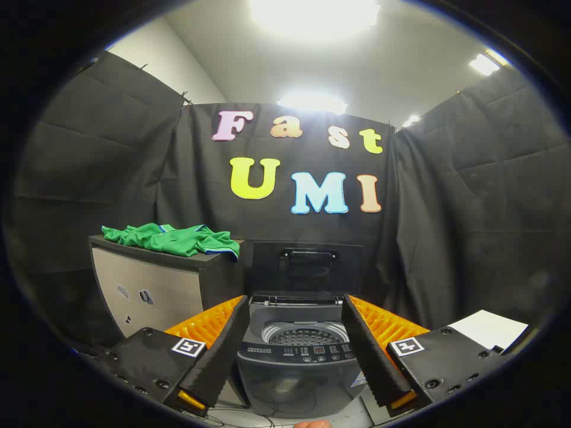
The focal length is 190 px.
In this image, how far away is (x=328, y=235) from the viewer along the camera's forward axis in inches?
45.12

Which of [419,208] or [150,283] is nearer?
[150,283]

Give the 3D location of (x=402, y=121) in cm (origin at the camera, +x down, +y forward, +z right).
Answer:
(-175.8, 231.6, 186.8)

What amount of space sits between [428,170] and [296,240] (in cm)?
98.8

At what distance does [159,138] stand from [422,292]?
1.94m

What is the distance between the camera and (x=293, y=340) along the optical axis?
1.500 ft

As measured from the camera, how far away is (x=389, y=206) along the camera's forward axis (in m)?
1.19

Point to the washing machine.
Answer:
(297, 356)

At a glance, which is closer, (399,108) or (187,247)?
(187,247)

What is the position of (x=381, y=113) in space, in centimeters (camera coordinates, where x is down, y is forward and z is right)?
(-181.8, 228.8, 144.6)

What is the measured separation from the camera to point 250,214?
45.37 inches

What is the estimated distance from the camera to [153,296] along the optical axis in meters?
0.29

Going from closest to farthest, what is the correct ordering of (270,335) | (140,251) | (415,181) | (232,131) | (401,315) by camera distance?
(140,251) → (270,335) → (401,315) → (415,181) → (232,131)

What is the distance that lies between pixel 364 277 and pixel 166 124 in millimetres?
1835

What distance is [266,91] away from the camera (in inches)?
89.61

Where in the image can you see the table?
(151, 285)

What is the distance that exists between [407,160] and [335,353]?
1.39 m

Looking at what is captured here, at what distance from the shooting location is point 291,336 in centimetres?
47.7

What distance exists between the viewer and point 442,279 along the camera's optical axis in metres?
0.69
